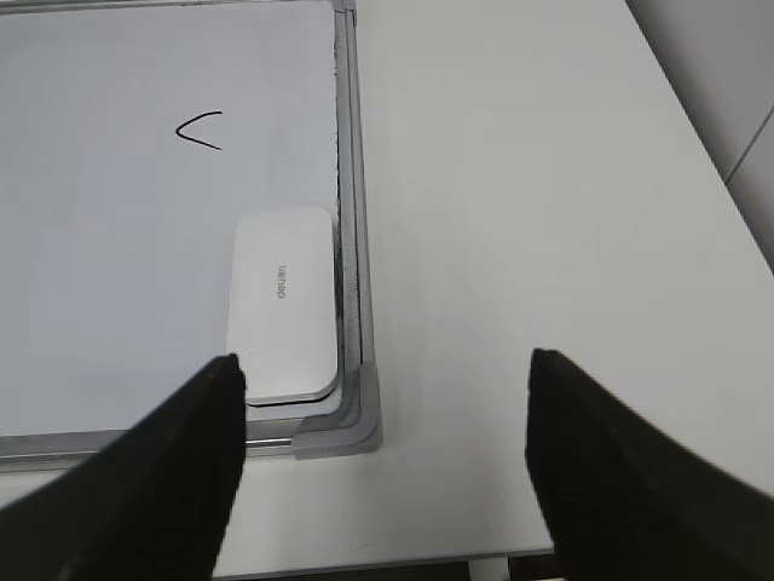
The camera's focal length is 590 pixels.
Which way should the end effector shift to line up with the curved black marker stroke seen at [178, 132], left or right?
From what I can see, left.
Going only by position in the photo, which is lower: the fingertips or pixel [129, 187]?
The fingertips are lower in the photo.
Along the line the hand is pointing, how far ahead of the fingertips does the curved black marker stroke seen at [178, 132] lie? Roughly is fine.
About 38 centimetres, forward only.
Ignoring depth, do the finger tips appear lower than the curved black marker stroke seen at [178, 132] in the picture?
Yes.
